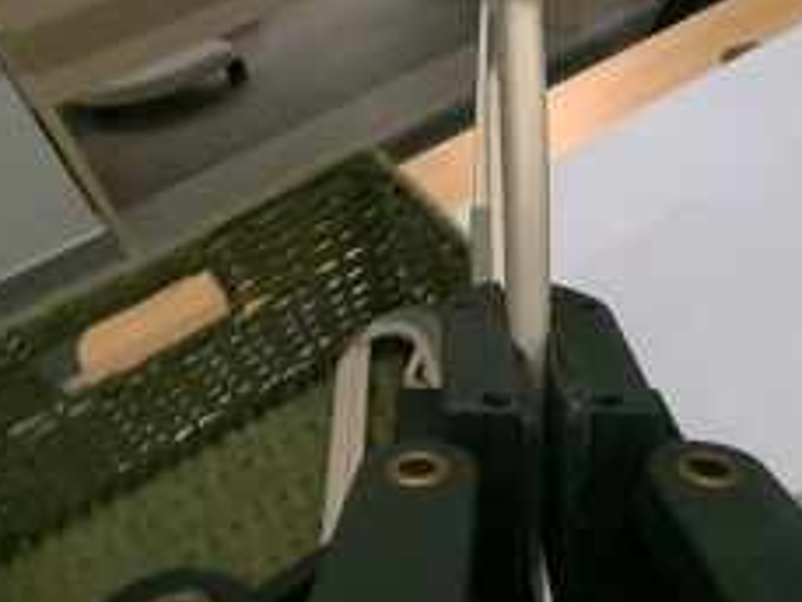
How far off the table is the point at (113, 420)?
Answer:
Its height is 51 mm.
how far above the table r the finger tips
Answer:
The tips are 231 mm up.
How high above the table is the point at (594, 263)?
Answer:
Its height is 0 mm.
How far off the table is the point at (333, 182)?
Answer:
It's 113 mm up.
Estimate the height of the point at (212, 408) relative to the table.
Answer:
Its height is 24 mm.
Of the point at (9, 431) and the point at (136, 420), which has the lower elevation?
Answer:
The point at (136, 420) is lower.
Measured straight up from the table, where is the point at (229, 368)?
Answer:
Its height is 44 mm.
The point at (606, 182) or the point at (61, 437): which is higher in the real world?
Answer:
It's the point at (61, 437).
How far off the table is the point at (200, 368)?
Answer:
It's 54 mm up.
